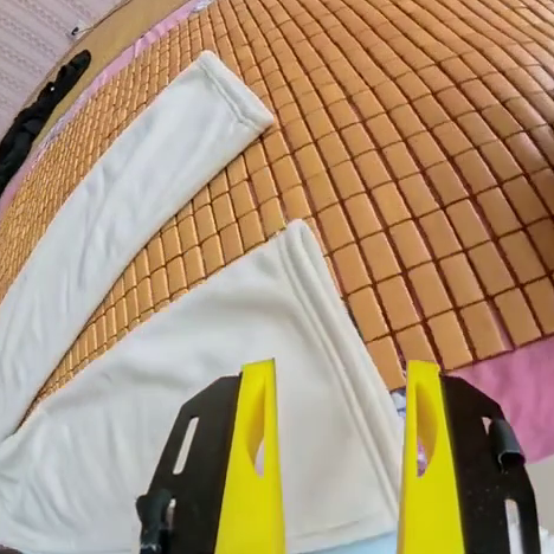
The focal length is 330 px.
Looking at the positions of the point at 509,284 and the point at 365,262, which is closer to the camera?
the point at 509,284

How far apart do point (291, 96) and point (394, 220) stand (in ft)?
0.621

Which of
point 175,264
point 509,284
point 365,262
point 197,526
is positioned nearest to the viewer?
point 197,526

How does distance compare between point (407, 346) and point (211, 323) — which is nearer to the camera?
point (407, 346)

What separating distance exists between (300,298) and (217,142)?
20.4cm

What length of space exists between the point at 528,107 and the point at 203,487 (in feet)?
1.027

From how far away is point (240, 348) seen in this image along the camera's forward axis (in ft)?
0.812

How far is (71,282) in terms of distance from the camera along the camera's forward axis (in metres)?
0.420

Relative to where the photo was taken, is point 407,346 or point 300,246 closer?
point 407,346

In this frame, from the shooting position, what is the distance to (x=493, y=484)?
5.3cm

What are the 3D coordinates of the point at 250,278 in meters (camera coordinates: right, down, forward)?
(-0.020, 0.001, 0.254)

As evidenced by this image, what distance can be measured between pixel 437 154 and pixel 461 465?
0.755 ft

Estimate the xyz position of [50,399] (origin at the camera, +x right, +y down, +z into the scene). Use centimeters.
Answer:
(-31.1, 13.9, 37.6)

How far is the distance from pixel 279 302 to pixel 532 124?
0.236 meters

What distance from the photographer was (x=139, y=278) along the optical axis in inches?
13.51

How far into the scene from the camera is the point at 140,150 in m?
0.418

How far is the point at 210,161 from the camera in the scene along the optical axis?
0.333m

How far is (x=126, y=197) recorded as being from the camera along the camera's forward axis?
1.316 ft

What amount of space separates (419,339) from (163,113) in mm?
418

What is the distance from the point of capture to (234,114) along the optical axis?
0.338 meters

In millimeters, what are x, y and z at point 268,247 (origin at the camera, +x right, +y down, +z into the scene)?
(-7, -22, 258)

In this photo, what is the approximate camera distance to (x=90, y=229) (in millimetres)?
430

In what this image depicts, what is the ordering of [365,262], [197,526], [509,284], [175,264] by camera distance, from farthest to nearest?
[175,264]
[365,262]
[509,284]
[197,526]
